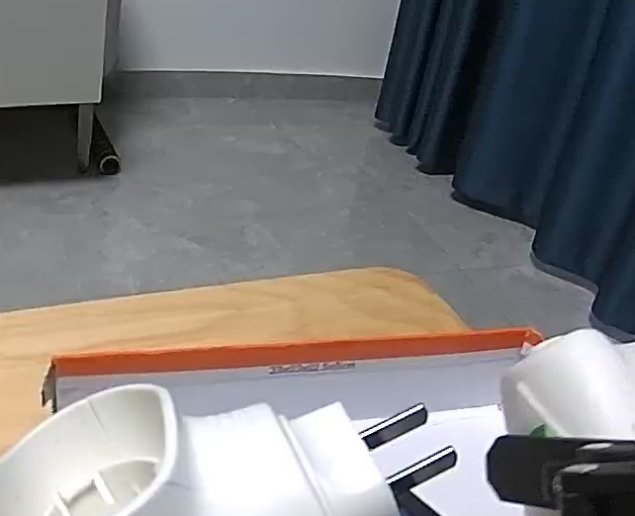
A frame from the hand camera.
the spot at 189,238 observed depth ... 1184 mm.
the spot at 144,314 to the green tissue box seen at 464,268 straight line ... Not in this picture.
the spot at 535,22 depth (from camera) ... 1300 mm.
box (x, y) ... 287,365
